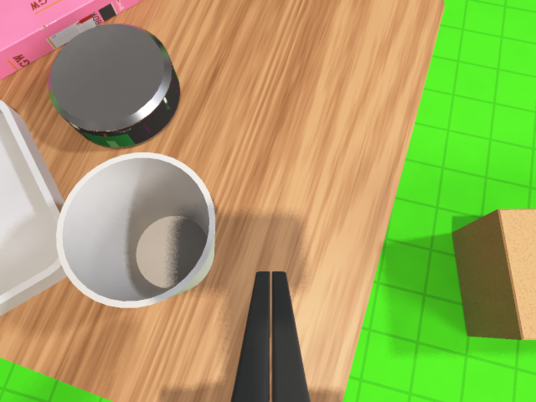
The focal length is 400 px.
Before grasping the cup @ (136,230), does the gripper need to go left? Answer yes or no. Yes.
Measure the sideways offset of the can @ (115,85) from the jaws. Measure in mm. Looks like 105 millimetres left.
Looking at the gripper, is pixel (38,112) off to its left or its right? Hmm, left.
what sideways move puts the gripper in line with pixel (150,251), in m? Close to 0.080 metres left.
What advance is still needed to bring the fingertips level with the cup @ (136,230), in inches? About 3.4 inches, forward only.
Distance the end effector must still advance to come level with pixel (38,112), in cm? Looks like 16.3 centimetres.
